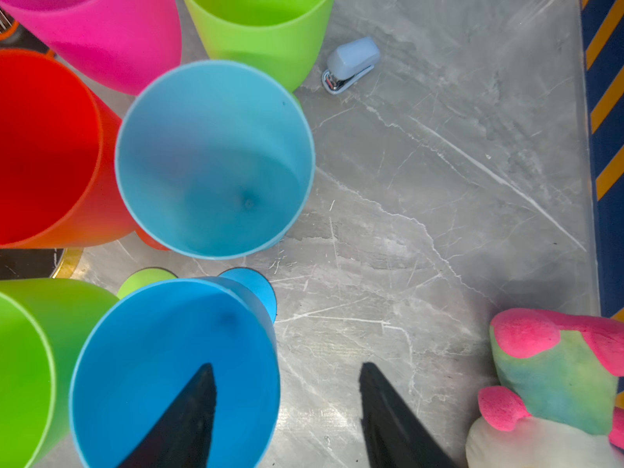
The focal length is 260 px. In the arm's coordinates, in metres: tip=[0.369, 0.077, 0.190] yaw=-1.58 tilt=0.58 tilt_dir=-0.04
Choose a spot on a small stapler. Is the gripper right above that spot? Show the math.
Small stapler: at (355, 57)
Spot straight below the gripper: (286, 302)
Error right in the picture ≈ 0.066 m
Error up in the picture ≈ 0.226 m
Picture right, in the arm's axes = (cos(yaw), sin(yaw)) = (cos(-1.58), sin(-1.58)) = (-0.009, -1.000)
Picture up, in the arm's axes = (-sin(yaw), cos(yaw)) = (1.000, -0.009)
Move = error right · picture right + error up · picture up = 0.066 · (-0.009, -1.000) + 0.226 · (1.000, -0.009) = (0.225, -0.068) m
Target = tip + move = (0.369, 0.077) + (0.225, -0.068) = (0.594, 0.009) m
Length of the move = √(0.225² + (-0.068)²) = 0.235 m
Lined up (within 0.02 m)? 0.235 ≥ 0.02, so no
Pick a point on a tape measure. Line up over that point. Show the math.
Tape measure: at (2, 31)
Spot straight below the gripper: (286, 302)
Error right in the picture ≈ -0.279 m
Error up in the picture ≈ 0.242 m
Picture right, in the arm's axes = (cos(yaw), sin(yaw)) = (cos(-1.58), sin(-1.58)) = (-0.009, -1.000)
Picture up, in the arm's axes = (-sin(yaw), cos(yaw)) = (1.000, -0.009)
Move = error right · picture right + error up · picture up = -0.279 · (-0.009, -1.000) + 0.242 · (1.000, -0.009) = (0.245, 0.277) m
Target = tip + move = (0.369, 0.077) + (0.245, 0.277) = (0.614, 0.354) m
Length of the move = √(0.245² + 0.277²) = 0.370 m
Lined up before the move (within 0.02 m)? 0.370 ≥ 0.02, so no
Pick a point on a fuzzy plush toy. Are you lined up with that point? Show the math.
Fuzzy plush toy: at (550, 421)
Spot straight below the gripper: (286, 302)
Error right in the picture ≈ 0.211 m
Error up in the picture ≈ -0.078 m
Picture right, in the arm's axes = (cos(yaw), sin(yaw)) = (cos(-1.58), sin(-1.58)) = (-0.009, -1.000)
Picture up, in the arm's axes = (-sin(yaw), cos(yaw)) = (1.000, -0.009)
Move = error right · picture right + error up · picture up = 0.211 · (-0.009, -1.000) + (-0.078) · (1.000, -0.009) = (-0.080, -0.210) m
Target = tip + move = (0.369, 0.077) + (-0.080, -0.210) = (0.289, -0.133) m
Length of the move = √((-0.080)² + (-0.210)²) = 0.225 m
Lined up (within 0.02 m)? 0.225 ≥ 0.02, so no
